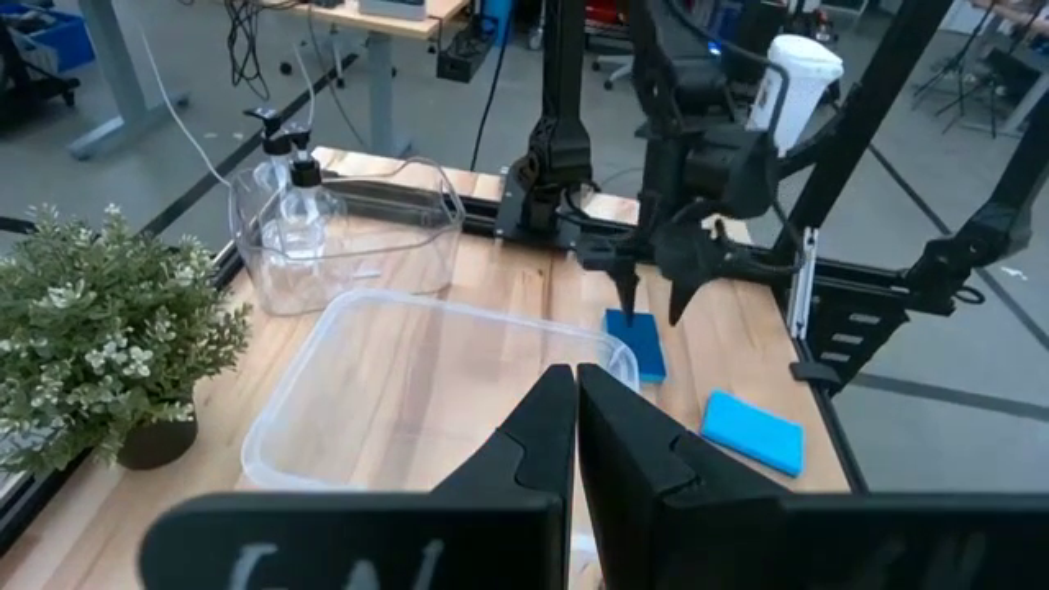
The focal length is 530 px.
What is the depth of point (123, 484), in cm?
44.5
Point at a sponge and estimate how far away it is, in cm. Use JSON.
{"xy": [741, 426], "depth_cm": 56.7}
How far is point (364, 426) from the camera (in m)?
0.520
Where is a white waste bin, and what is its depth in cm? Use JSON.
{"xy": [813, 66], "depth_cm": 288.1}
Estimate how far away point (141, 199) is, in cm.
211.6
